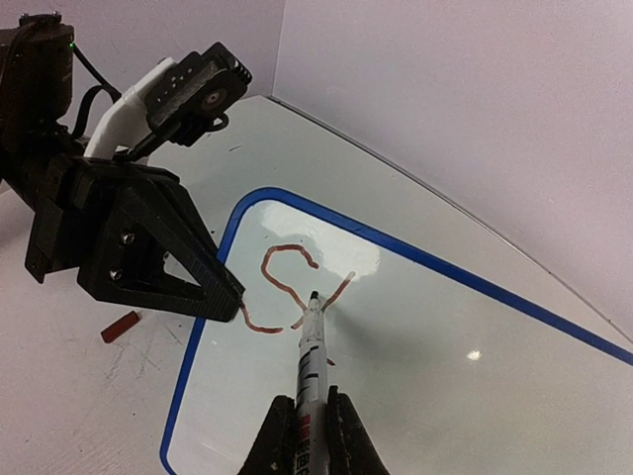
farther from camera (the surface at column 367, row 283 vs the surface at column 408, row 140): The surface at column 408, row 140.
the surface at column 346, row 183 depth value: 51.9 centimeters.
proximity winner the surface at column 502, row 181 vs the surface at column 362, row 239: The surface at column 362, row 239.
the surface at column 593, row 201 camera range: 39.1 centimeters.
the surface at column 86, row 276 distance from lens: 14.5 centimeters.
